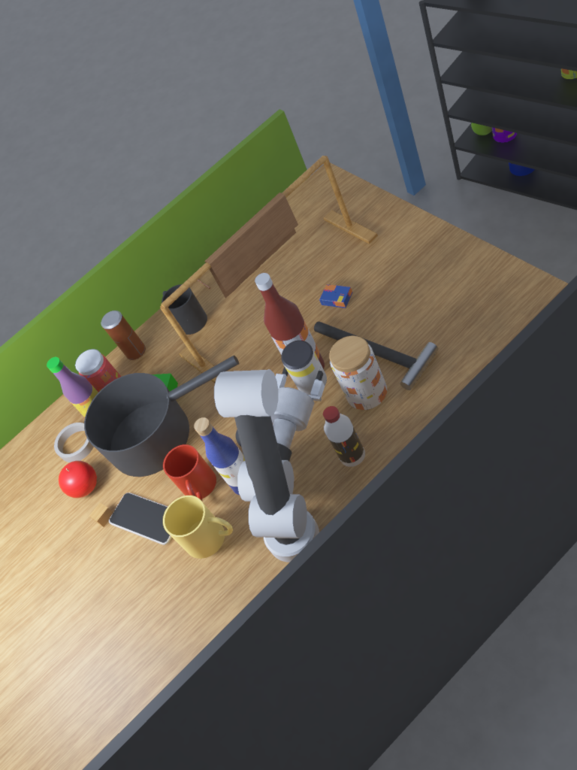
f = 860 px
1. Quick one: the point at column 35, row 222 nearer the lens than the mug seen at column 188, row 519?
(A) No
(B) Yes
(A)
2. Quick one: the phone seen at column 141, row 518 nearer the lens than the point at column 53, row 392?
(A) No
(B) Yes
(B)
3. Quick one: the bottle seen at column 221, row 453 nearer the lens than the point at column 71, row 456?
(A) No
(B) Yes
(B)
